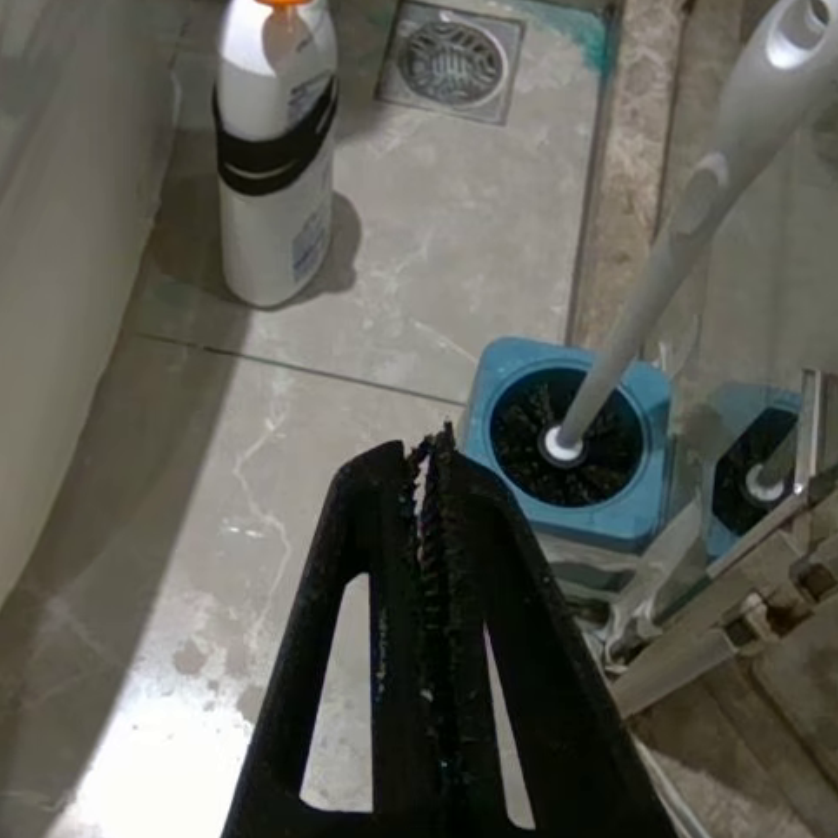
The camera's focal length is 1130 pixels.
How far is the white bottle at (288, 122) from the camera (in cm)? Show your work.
True size ~ 6.7 cm
Endpoints: (214, 119), (332, 124)
Apparent size = sqrt((332 - 214)**2 + (124 - 119)**2) = 118 px
Distance from the camera = focal length * true size / apparent size = 1130 * 6.7 / 118 = 64.2 cm
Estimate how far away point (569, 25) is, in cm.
86.8
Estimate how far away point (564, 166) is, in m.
0.828
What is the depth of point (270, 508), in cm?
73.1
